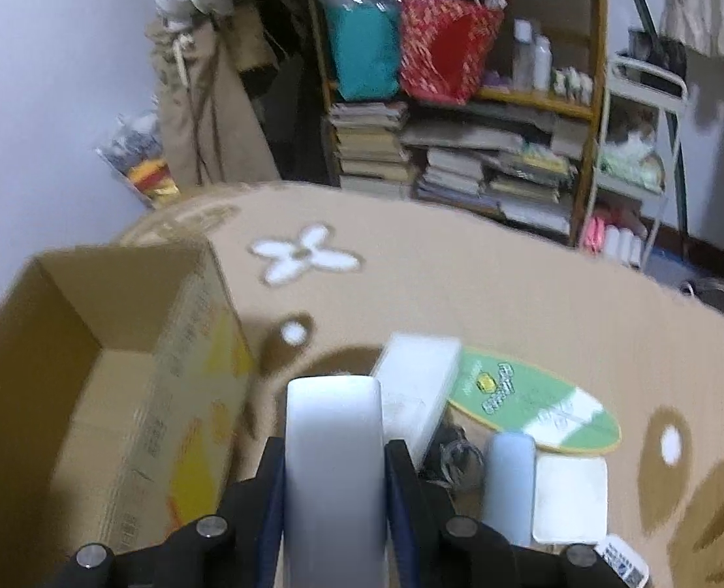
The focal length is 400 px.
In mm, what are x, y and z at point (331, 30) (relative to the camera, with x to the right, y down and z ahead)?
(-59, -642, 821)

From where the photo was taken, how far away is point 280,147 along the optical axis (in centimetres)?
113.7

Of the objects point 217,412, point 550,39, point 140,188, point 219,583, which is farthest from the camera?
point 140,188

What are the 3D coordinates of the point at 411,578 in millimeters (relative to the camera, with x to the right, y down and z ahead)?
(11, 55, 64)

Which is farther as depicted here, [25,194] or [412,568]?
[25,194]

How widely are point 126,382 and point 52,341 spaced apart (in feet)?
0.218

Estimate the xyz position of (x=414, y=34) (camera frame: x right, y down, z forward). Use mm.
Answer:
(118, -556, 726)

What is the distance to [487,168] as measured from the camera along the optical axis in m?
0.994

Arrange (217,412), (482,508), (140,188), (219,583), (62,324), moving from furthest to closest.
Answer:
(140,188) > (62,324) > (217,412) > (482,508) > (219,583)

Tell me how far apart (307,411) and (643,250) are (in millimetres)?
1064

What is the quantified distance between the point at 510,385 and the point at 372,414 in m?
0.165

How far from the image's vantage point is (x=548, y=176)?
904 millimetres

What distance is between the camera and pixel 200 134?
994mm

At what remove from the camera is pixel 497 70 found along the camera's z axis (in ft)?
2.786

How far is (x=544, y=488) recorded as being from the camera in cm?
18.3

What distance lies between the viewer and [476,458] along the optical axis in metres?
0.217

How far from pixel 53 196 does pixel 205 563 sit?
1.258m

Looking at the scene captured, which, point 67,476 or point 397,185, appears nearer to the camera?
point 67,476

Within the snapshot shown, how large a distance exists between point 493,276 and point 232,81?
0.919 metres

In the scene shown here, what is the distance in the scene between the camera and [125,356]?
0.276 meters

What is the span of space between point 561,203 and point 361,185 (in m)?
0.555

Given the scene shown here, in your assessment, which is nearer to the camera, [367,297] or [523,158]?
[367,297]

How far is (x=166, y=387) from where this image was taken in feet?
0.487
